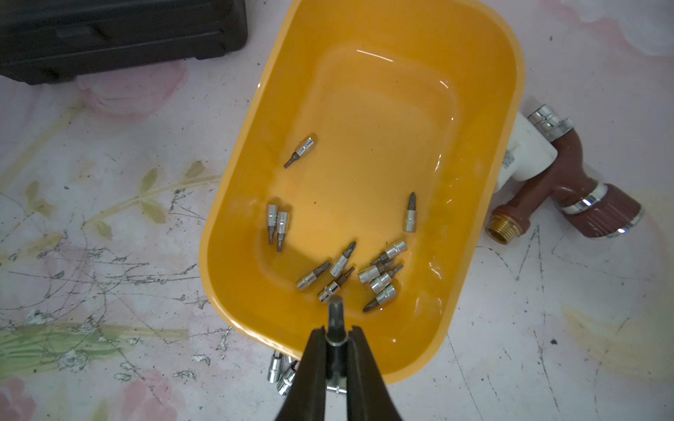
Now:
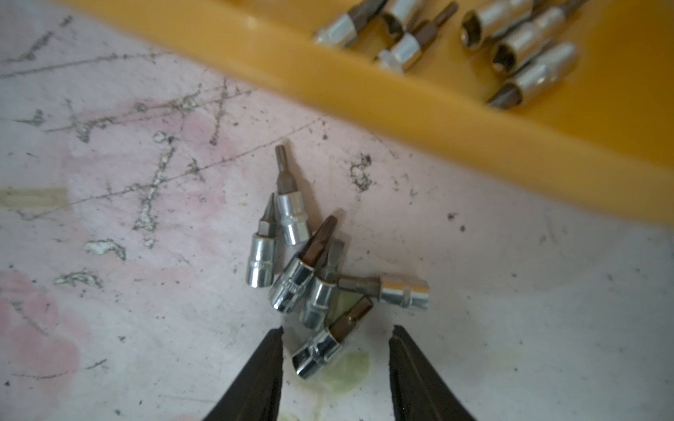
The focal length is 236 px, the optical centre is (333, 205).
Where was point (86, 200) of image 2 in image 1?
[196, 335]
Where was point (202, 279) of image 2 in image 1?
[245, 376]
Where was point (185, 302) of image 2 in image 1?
[235, 388]
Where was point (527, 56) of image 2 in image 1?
[379, 290]
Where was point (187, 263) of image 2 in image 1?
[238, 367]
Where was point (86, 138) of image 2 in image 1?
[202, 307]
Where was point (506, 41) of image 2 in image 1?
[370, 285]
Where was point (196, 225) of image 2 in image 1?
[245, 348]
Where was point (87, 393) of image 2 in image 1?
out of view
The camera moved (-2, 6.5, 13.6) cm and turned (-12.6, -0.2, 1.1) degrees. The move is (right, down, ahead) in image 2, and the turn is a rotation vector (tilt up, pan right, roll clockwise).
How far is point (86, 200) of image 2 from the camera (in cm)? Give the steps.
In image 1: (196, 335)
Lens distortion: small, but non-square pixels can throw off triangulation
Depth by eye ≈ 9.7 cm
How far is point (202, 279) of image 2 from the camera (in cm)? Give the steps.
In image 1: (245, 376)
Lens distortion: small, but non-square pixels can throw off triangulation
Depth by eye ≈ 10.0 cm
